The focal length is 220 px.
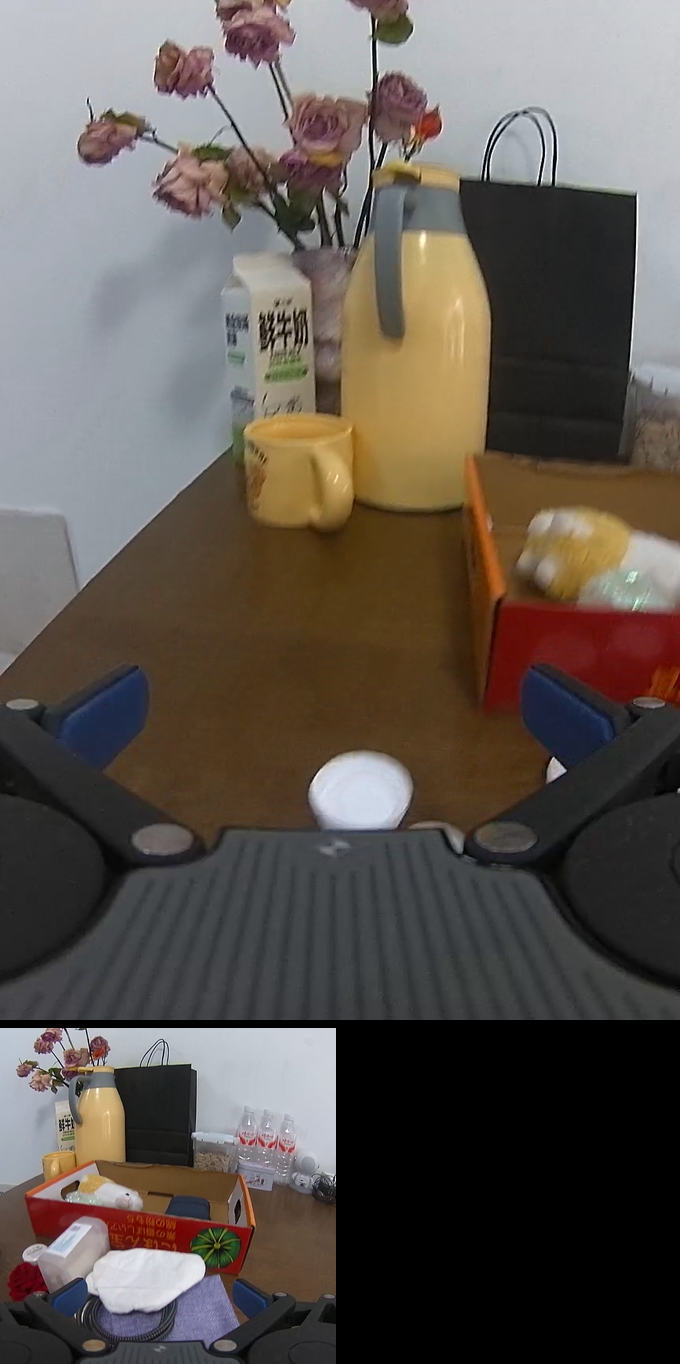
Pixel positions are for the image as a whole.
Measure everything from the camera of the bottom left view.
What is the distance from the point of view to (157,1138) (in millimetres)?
647

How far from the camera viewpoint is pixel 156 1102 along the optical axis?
61.5cm

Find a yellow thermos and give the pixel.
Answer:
(100, 1119)

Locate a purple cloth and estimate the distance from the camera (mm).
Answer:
(202,1311), 186 mm

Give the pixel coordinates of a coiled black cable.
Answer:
(130, 1326)

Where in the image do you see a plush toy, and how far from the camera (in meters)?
(112, 1192), 0.357 meters

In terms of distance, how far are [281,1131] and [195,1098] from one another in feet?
0.92

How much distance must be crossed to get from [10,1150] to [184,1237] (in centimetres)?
116.4

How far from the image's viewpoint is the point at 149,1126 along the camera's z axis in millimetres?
647

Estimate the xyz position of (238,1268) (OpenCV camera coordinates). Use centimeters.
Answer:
(8.9, 8.8, 25.8)

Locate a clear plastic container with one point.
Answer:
(76, 1251)

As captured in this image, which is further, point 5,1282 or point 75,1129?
point 75,1129

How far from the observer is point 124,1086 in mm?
629

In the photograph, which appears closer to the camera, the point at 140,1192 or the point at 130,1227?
the point at 130,1227

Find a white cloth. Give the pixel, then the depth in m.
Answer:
[145,1278], 0.196 m

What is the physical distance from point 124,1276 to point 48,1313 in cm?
14.0

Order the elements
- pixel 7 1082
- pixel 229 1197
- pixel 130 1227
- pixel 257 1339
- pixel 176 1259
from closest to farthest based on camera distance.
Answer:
1. pixel 257 1339
2. pixel 176 1259
3. pixel 130 1227
4. pixel 229 1197
5. pixel 7 1082

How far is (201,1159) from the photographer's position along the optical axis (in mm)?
617

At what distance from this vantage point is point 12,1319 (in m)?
0.06

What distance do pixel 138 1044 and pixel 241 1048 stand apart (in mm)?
344

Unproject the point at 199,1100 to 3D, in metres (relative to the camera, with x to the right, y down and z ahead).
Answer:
(0.103, -0.318, 0.683)

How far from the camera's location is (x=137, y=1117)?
2.130 ft

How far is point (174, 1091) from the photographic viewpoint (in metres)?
0.58
